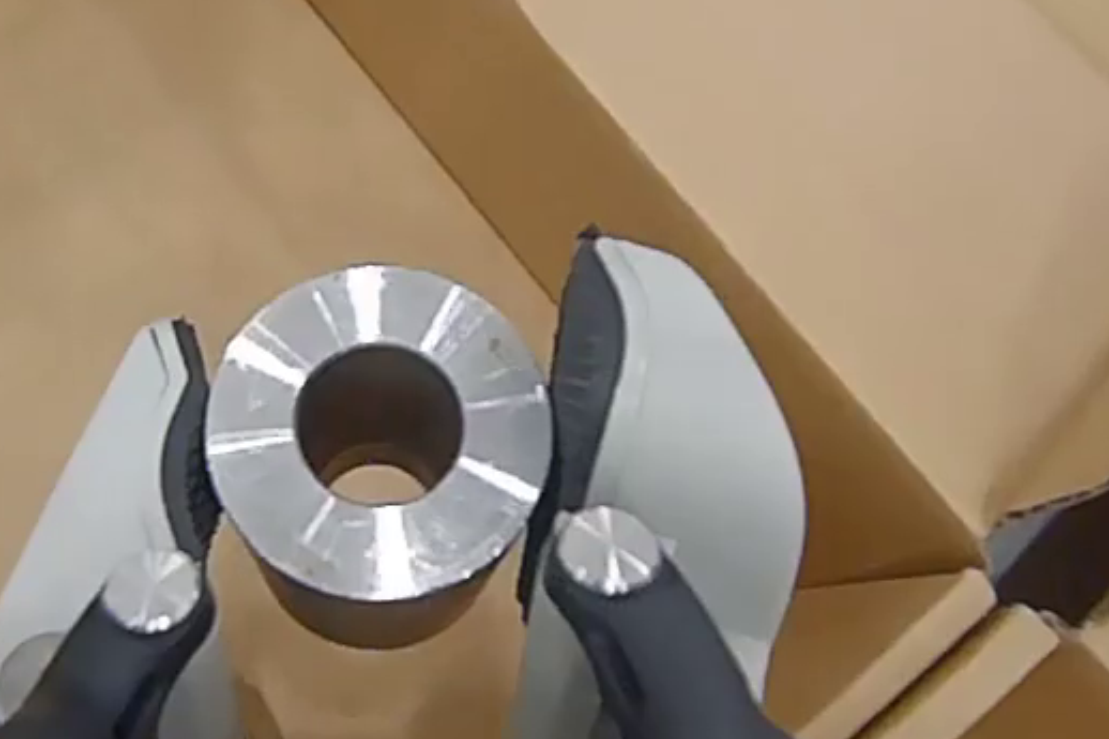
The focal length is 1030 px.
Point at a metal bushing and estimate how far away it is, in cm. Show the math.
Position in the image: (487, 418)
Endpoints: (283, 296), (482, 585)
Size in the image = sqrt((482 - 283)**2 + (585 - 296)**2) = 351 px
True size ~ 4.0 cm
Depth = focal length * true size / size in the image = 1030 * 4.0 / 351 = 11.7 cm
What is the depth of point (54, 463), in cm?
22.9
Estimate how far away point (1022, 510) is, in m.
0.163
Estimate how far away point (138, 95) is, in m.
0.259
